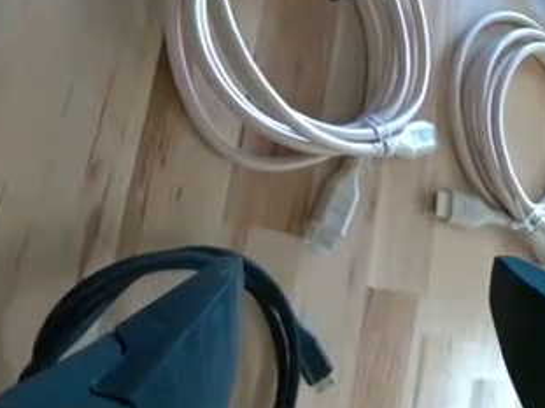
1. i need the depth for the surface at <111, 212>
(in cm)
Looks like 24.1 cm.
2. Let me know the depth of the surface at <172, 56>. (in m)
Close to 0.253 m.
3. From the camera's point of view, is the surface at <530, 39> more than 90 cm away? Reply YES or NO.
NO
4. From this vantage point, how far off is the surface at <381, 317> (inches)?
12.1 in.
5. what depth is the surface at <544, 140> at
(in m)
Looks like 0.381 m.
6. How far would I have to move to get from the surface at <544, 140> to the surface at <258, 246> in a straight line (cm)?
~23.4 cm
